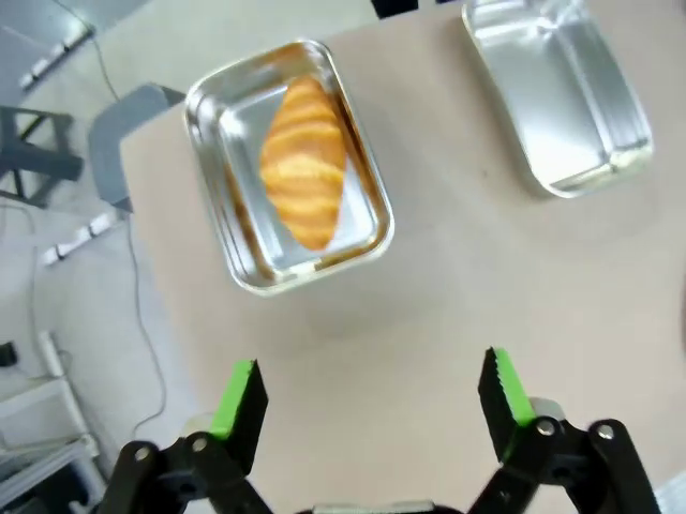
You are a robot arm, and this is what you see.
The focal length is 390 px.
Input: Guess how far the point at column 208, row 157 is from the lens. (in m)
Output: around 0.301 meters
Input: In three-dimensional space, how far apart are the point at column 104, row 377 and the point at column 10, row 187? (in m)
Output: around 0.951 meters
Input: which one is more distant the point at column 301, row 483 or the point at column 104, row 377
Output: the point at column 104, row 377
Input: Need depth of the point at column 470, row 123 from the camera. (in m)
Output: around 0.311 meters
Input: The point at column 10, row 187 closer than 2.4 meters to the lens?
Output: yes
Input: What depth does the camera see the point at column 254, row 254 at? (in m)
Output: around 0.323 meters
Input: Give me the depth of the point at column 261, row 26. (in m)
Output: around 1.224 meters
